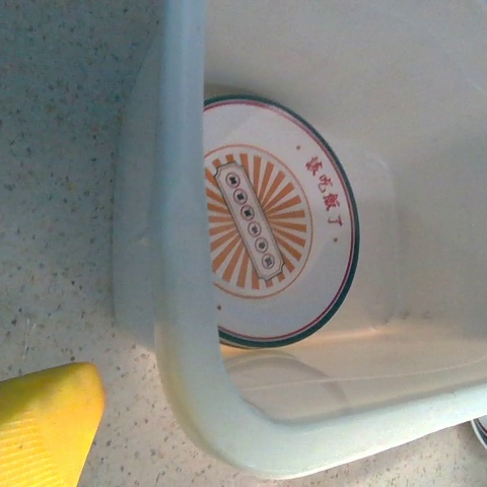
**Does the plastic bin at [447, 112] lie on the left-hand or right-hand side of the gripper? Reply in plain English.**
The lateral correction needed for the plastic bin at [447, 112] is to the right.

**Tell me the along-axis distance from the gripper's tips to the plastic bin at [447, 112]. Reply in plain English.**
To be level with the plastic bin at [447, 112], the gripper must still advance 11.4 inches.

